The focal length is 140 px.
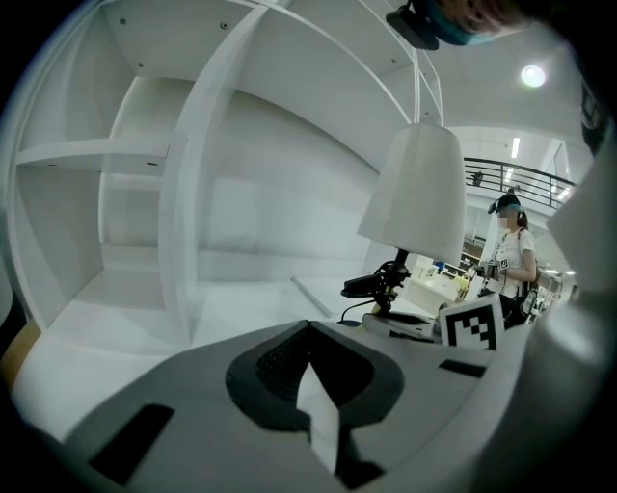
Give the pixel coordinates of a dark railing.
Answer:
[521,173]

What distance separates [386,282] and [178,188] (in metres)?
0.293

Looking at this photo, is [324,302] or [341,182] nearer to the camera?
[324,302]

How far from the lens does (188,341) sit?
0.526 feet

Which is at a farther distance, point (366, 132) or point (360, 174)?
point (360, 174)

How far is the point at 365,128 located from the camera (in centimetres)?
32.7

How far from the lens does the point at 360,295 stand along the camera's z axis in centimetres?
21.4

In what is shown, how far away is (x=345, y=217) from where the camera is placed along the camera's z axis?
56.9cm

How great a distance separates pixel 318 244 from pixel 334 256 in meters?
0.104

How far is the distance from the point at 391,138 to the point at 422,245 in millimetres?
388

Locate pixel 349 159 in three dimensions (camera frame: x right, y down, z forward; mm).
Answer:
(158, -340, 496)

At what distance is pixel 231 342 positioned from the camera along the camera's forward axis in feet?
0.222

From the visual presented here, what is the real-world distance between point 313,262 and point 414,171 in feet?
1.420

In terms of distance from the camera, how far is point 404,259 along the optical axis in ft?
0.661

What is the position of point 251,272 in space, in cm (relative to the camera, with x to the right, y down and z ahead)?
(-17.1, 7.6, 41.6)

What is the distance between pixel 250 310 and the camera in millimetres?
294

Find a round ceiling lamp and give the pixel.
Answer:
(531, 74)

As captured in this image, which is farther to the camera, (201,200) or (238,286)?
(238,286)

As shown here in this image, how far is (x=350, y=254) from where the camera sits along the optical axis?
0.645 meters
